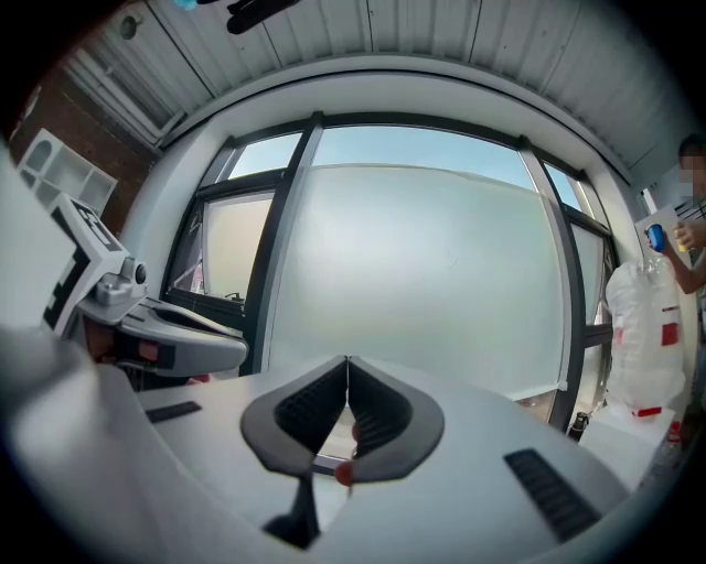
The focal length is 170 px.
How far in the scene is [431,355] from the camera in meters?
0.615

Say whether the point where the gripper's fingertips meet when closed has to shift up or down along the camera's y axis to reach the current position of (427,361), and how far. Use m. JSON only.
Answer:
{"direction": "down", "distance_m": 0.296}

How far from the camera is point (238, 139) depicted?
1.118 m

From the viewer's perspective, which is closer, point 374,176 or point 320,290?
point 320,290

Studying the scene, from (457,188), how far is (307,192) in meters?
0.857

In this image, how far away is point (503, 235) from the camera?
685mm

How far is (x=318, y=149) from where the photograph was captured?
99.5 centimetres

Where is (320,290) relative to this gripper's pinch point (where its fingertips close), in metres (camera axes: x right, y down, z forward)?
(-0.136, 0.004, 0.635)

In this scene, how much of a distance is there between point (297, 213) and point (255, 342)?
2.232ft

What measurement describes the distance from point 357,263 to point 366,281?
0.091 meters

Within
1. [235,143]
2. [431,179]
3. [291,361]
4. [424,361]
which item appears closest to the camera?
[424,361]

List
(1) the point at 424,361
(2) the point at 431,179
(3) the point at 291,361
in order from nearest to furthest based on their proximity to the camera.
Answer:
(1) the point at 424,361
(3) the point at 291,361
(2) the point at 431,179

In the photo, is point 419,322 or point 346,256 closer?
point 419,322

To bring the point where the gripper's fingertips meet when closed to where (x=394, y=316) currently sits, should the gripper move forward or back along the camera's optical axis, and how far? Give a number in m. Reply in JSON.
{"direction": "forward", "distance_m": 0.566}

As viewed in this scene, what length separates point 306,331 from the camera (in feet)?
2.319

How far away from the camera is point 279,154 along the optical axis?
3.590 ft

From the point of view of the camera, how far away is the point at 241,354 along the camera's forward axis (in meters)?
0.112

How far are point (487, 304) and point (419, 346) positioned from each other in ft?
1.212

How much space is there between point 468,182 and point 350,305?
0.970 m

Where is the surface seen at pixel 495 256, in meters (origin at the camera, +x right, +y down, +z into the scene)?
(0.710, -0.106, 0.670)

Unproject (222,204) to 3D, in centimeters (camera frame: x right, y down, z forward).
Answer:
(-99.2, -56.2, 102.3)

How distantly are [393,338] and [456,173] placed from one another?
3.267ft

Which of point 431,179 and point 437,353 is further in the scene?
point 431,179

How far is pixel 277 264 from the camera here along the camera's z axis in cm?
74.7

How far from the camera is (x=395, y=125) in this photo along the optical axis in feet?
3.194

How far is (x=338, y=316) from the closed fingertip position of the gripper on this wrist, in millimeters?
610

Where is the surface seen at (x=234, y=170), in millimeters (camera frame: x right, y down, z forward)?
(-1069, -979, 1169)
